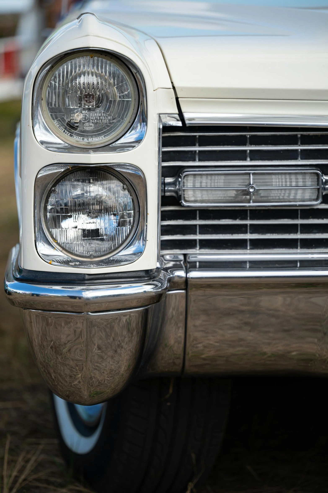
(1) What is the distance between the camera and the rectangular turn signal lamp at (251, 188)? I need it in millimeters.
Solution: 1144 millimeters
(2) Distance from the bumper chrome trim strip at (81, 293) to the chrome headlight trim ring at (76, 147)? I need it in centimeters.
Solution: 20.9 centimeters
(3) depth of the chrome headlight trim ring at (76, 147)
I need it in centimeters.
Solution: 109.4 centimeters
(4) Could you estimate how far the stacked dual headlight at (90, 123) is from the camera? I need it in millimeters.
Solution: 1105 millimeters
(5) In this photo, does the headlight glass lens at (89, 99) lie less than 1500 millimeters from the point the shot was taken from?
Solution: yes
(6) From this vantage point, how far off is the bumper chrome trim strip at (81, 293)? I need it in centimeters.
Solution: 108.2 centimeters
